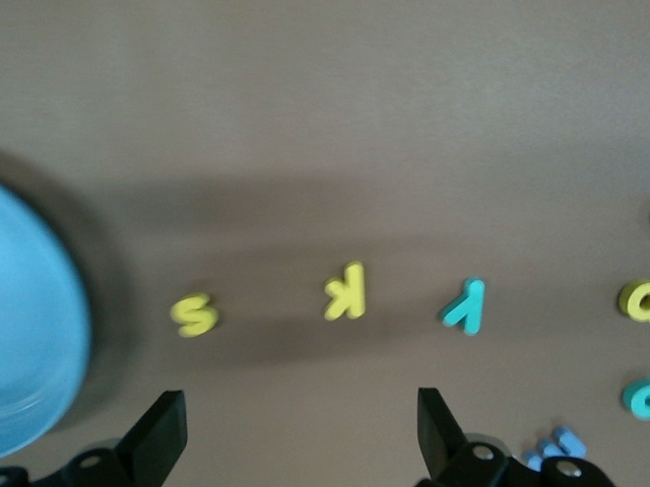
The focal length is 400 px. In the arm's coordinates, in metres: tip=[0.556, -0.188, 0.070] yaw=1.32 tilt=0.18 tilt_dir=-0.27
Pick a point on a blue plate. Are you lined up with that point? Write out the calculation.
Blue plate: pixel (44, 299)
Where the gripper would land: (311, 311)
Error right in the image ≈ -0.163 m
Error up in the image ≈ 0.012 m
Image right, in the arm's axes = (cos(yaw), sin(yaw)) = (cos(1.32), sin(1.32)) = (0.248, 0.969)
Image up, in the arm's axes = (-sin(yaw), cos(yaw)) = (-0.969, 0.248)
Move = error right * image right + error up * image up = -0.163 * (0.248, 0.969) + 0.012 * (-0.969, 0.248) = (-0.052, -0.155) m
Goal = tip + move = (0.556, -0.188) + (-0.052, -0.155) = (0.504, -0.343) m
Length of the move = sqrt((-0.052)^2 + (-0.155)^2) = 0.163 m
Lined up (within 0.02 m)? 0.163 >= 0.02, so no
